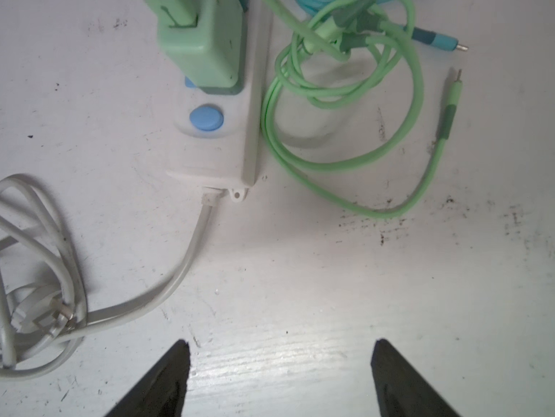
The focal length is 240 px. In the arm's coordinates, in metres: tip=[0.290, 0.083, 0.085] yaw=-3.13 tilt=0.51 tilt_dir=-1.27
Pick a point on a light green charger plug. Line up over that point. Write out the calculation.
Light green charger plug: pixel (201, 27)
Going straight down, the gripper lands at: (296, 292)
Offset right in the image ≈ -0.033 m
Offset up in the image ≈ 0.121 m
Image right, in the arm's axes = (cos(yaw), sin(yaw)) = (cos(-3.13), sin(-3.13)) = (-1.000, -0.012)
Image up, in the arm's axes = (-sin(yaw), cos(yaw)) = (0.012, -1.000)
Move = offset right · image right + offset up · image up = -0.033 · (-1.000, -0.012) + 0.121 · (0.012, -1.000) = (0.034, -0.121) m
New position = tip + move = (0.290, 0.083) + (0.034, -0.121) = (0.324, -0.038) m
Length of the move = √(0.034² + (-0.121)²) = 0.126 m
Already lined up (within 0.02 m)? 0.126 ≥ 0.02, so no
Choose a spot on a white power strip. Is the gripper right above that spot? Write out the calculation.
White power strip: pixel (213, 158)
Going straight down, the gripper lands at: (296, 292)
Offset right in the image ≈ -0.049 m
Offset up in the image ≈ 0.083 m
Image right, in the arm's axes = (cos(yaw), sin(yaw)) = (cos(-3.13), sin(-3.13)) = (-1.000, -0.012)
Image up, in the arm's axes = (-sin(yaw), cos(yaw)) = (0.012, -1.000)
Move = offset right · image right + offset up · image up = -0.049 · (-1.000, -0.012) + 0.083 · (0.012, -1.000) = (0.050, -0.082) m
New position = tip + move = (0.290, 0.083) + (0.050, -0.082) = (0.340, 0.001) m
Length of the move = √(0.050² + (-0.082)²) = 0.096 m
Lined up (within 0.02 m)? 0.096 ≥ 0.02, so no
